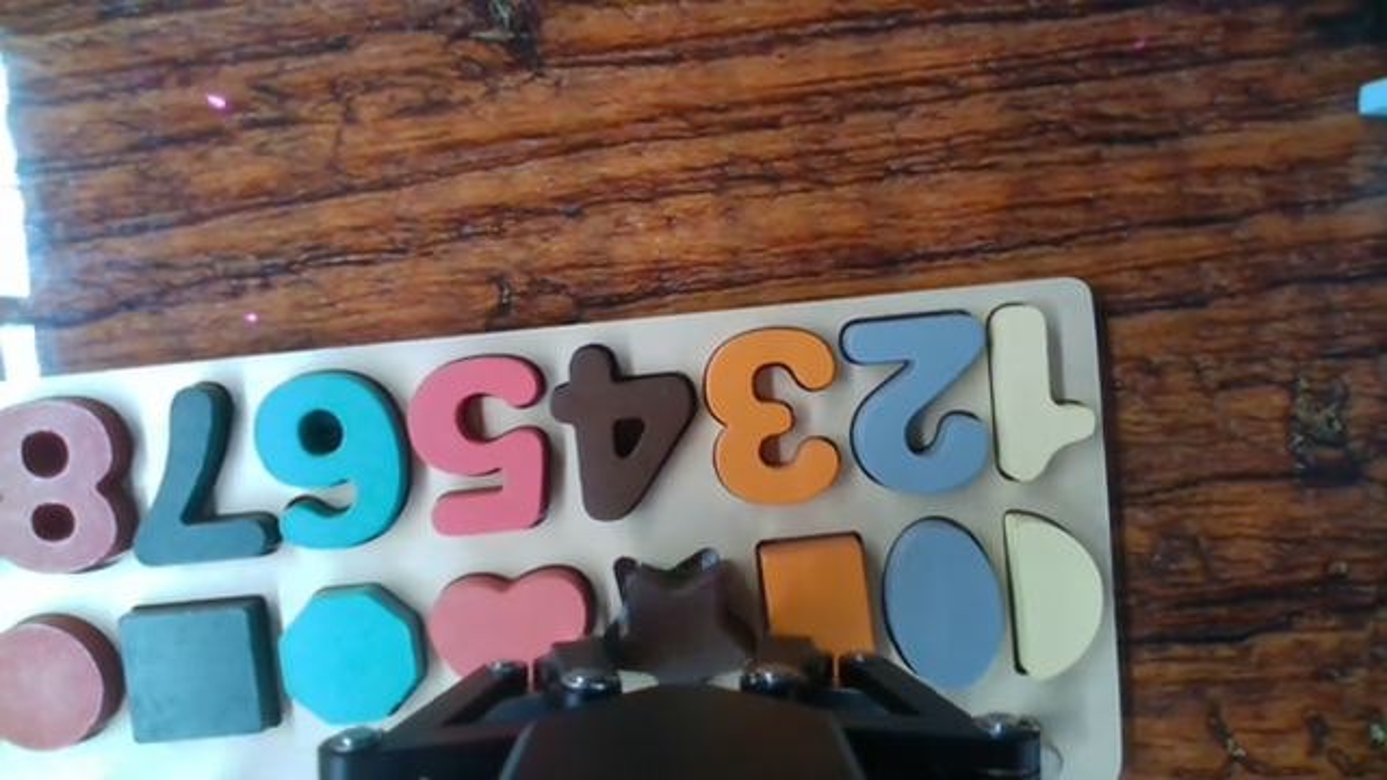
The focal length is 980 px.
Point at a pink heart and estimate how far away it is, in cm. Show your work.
Pixel: (499, 618)
Opposite edges: (430, 632), (589, 600)
Apparent size = sqrt((589 - 430)**2 + (632 - 600)**2) = 162 px
Actual size ~ 4.2 cm
Distance = focal length * actual size / apparent size = 980 * 4.2 / 162 = 25.4 cm
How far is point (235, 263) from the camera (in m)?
0.264
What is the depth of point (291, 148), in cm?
26.3
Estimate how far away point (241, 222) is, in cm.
26.4
